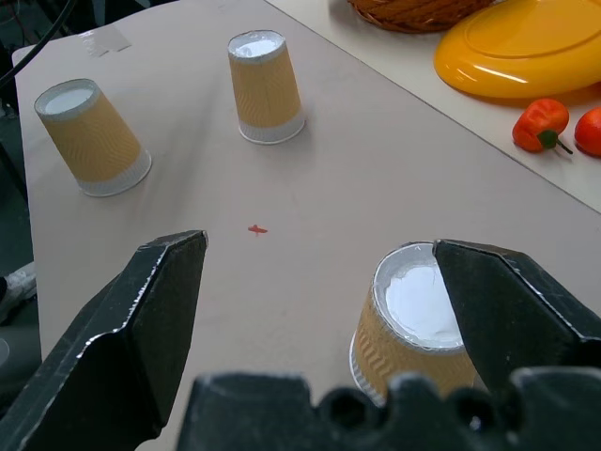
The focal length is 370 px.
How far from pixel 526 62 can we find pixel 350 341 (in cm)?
31.0

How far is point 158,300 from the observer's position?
0.066m

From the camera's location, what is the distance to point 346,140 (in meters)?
0.359

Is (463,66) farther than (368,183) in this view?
Yes

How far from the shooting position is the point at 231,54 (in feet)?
1.053

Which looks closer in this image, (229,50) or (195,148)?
(229,50)

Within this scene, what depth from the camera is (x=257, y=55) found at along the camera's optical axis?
0.311 m

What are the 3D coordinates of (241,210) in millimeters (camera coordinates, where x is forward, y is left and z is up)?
(314, 46, 10)

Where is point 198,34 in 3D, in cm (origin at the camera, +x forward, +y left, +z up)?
(56.4, 14.9, 28.8)

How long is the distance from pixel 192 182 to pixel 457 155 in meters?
0.240

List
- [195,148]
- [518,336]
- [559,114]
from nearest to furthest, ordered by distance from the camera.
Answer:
[518,336] < [559,114] < [195,148]

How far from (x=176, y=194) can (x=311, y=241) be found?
0.135 m

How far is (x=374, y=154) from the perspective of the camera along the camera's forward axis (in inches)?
13.44

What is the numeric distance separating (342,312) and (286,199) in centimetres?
11.4

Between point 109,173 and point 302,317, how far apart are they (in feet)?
0.714

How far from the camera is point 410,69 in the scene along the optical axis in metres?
0.427

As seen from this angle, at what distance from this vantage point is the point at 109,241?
0.305m

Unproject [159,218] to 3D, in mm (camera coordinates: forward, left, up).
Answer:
(318, 117, 4)

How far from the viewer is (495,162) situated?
1.038 ft

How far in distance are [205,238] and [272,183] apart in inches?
9.39

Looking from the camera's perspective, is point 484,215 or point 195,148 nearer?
point 484,215

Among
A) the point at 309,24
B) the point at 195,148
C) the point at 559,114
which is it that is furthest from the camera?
the point at 309,24

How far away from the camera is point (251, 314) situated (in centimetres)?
25.1
